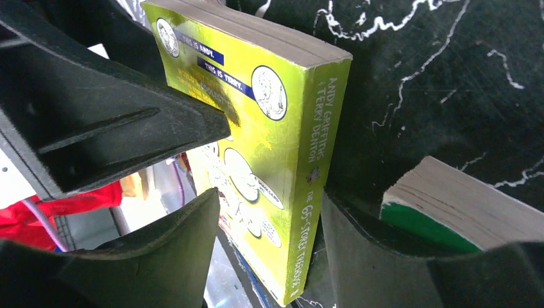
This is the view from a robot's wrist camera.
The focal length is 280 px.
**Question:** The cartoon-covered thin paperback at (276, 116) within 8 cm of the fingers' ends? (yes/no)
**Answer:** yes

